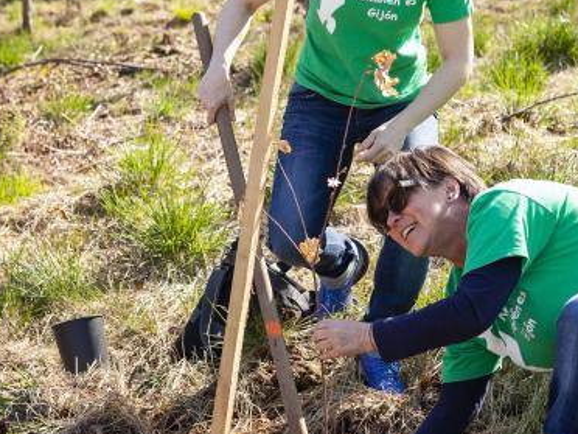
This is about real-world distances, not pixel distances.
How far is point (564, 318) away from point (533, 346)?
24 cm

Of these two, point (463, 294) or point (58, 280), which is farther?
point (58, 280)

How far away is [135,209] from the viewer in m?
4.98

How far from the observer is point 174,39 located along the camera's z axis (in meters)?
8.55

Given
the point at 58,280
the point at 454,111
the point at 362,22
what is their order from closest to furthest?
the point at 362,22
the point at 58,280
the point at 454,111

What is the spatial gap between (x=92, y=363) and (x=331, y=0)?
5.05 feet

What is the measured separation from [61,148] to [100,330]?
266 centimetres

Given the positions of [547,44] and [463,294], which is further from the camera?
[547,44]

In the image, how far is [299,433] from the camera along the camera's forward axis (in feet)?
10.5

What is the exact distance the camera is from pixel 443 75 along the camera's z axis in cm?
325

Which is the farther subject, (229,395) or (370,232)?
(370,232)

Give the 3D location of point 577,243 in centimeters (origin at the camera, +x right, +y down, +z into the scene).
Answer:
(75, 7, 275)

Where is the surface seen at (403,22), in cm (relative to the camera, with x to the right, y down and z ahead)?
(37, -62, 343)

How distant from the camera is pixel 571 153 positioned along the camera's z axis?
4975 millimetres

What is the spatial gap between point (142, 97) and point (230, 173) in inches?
151

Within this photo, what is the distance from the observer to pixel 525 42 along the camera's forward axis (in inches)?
261

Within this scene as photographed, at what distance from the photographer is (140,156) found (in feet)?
17.6

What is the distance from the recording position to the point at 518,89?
5.91 meters

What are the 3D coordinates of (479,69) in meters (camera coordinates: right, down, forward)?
(1.17, -0.91, 6.54)

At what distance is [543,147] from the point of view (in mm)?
5160

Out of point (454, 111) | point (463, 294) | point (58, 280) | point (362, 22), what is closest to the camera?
point (463, 294)

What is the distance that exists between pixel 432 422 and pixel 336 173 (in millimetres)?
933

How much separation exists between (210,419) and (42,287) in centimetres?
119
